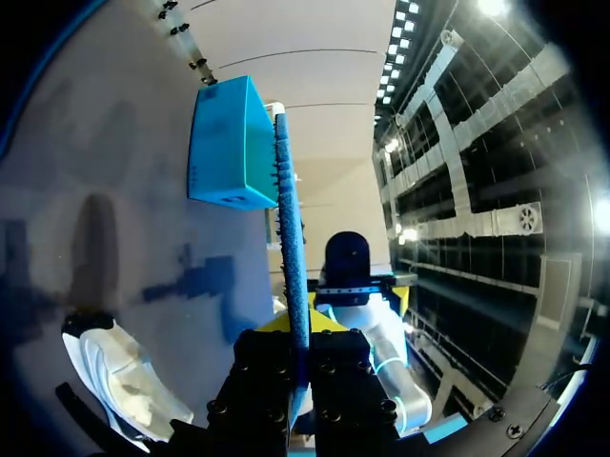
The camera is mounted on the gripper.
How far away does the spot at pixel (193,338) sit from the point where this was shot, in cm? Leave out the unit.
33.9
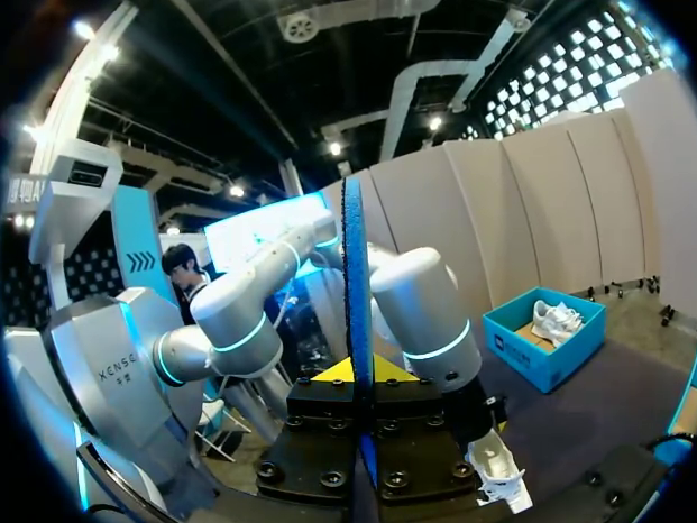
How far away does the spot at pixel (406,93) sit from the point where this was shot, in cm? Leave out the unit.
389.4
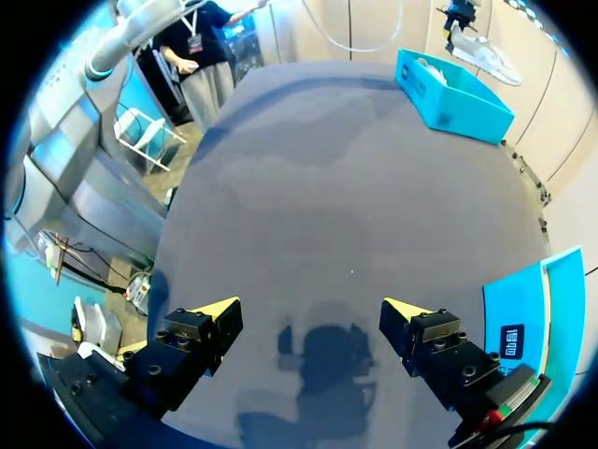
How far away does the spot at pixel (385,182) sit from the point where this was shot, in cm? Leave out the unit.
34.5
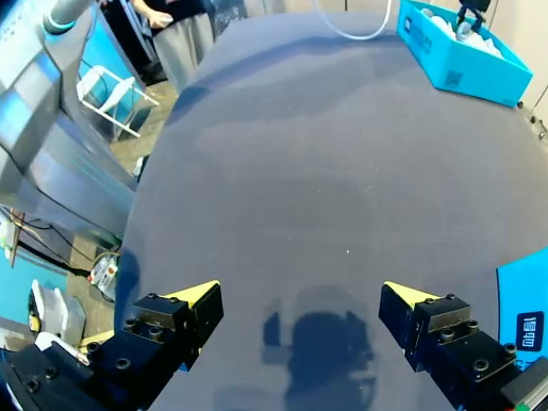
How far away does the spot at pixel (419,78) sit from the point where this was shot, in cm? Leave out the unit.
38.7
